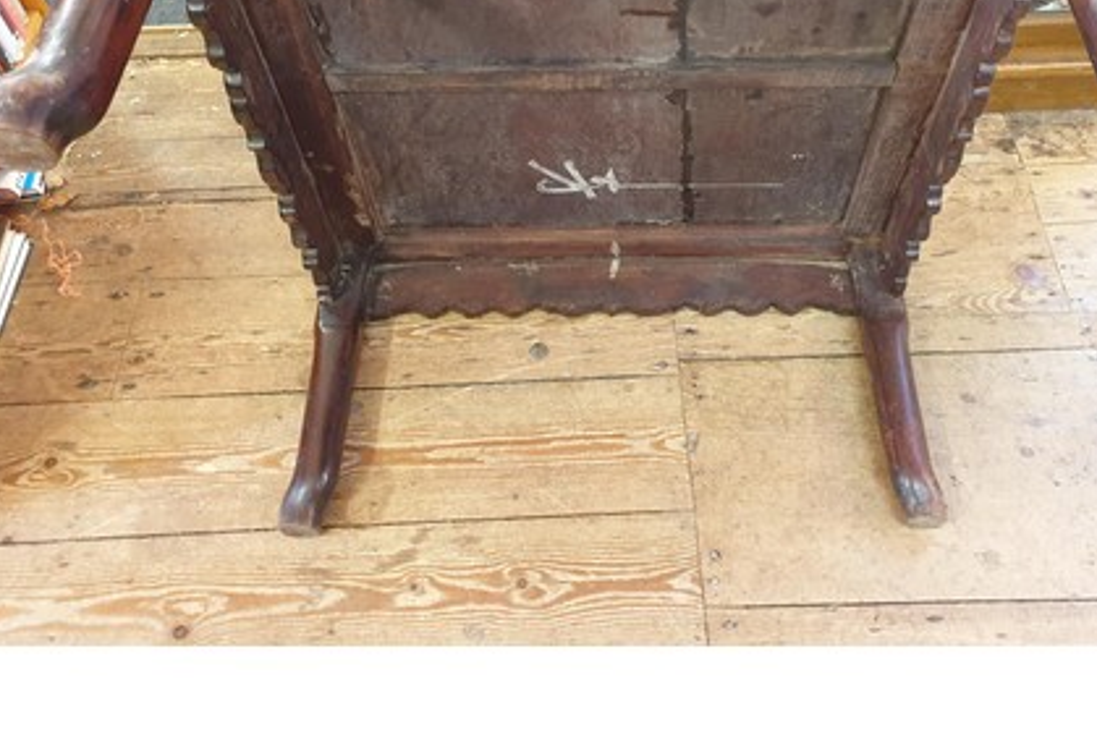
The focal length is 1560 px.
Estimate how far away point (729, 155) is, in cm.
179.9
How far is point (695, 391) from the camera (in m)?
2.019
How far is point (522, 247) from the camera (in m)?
1.931
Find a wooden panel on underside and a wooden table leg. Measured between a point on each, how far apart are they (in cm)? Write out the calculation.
Wooden panel on underside: pixel (608, 153), depth ≈ 179.1 cm
Wooden table leg: pixel (325, 406), depth ≈ 191.1 cm
Offset across the image ≈ 46.5 cm
Depth offset = 191.1 - 179.1 = 12.0 cm
Total distance = √(offset across the image² + depth offset²) = √(46.5² + 12.0²) = 48.0 cm
